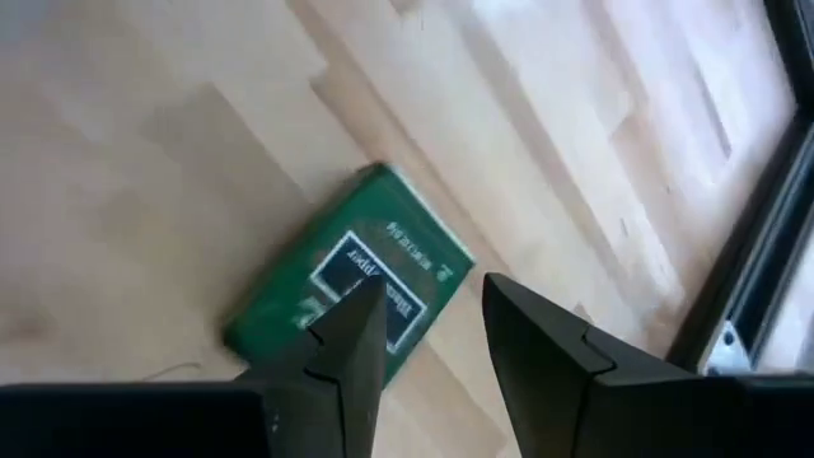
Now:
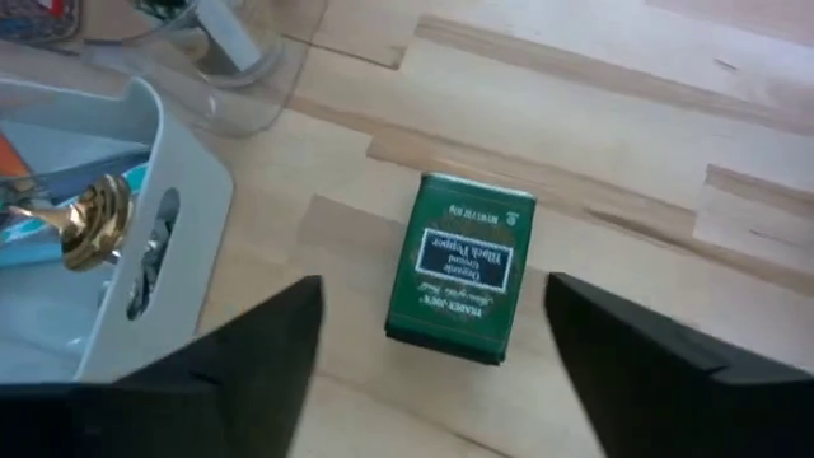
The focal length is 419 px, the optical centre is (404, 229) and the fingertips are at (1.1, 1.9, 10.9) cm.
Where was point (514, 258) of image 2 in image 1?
[422, 320]
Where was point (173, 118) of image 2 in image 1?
out of view
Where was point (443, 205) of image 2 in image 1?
[383, 214]
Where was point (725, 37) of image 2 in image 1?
[633, 204]
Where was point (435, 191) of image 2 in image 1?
[384, 191]
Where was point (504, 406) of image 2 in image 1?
out of view
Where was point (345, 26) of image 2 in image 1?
out of view
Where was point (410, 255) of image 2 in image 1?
[313, 253]
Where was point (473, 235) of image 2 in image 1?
[397, 271]
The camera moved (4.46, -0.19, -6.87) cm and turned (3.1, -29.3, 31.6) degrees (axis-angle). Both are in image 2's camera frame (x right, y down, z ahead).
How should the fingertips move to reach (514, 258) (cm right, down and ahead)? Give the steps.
Same point in image 1: (422, 320)
Lens distortion: small
Without the rotation = (422, 320) rotated by (-3.1, 29.3, -31.6) degrees = (721, 269)
Disparity in x = 721 - 514 = 207 px
Pixels from centre = 721 - 404 = 317 px
Depth = (focal length * move right - pixels from centre * move ahead) / disparity = (419 * 4.46 - 317 * (-6.87)) / 207 = (1868.74 - (-2177.79)) / 207 = 4046.53 / 207 = 19.5 cm
Right of the camera = (x - centre x) * depth / focal length = (514 - 404) * 19.5 / 419 = 5.1 cm
Down from the camera = (y - centre y) * depth / focal length = (258 - 229) * 19.5 / 419 = 1.3 cm
Offset = (right, down, depth) - fingertips = (5.1, 1.3, 19.5) - (1.1, 1.9, 10.9) = (4.0, -0.6, 8.6) cm
If I closed now, would that point be between the fingertips? no
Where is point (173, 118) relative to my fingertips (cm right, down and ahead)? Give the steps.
Same point in image 1: out of view, so can't triangulate
Depth: about 17.6 cm
Right of the camera = (x - centre x) * depth / focal length = (173 - 404) * 17.6 / 419 = -9.7 cm
Down from the camera = (y - centre y) * depth / focal length = (118 - 229) * 17.6 / 419 = -4.7 cm
Offset = (right, down, depth) - fingertips = (-9.7, -4.7, 17.6) - (1.1, 1.9, 10.9) = (-10.8, -6.6, 6.7) cm
If I closed now, would that point be between the fingertips? no
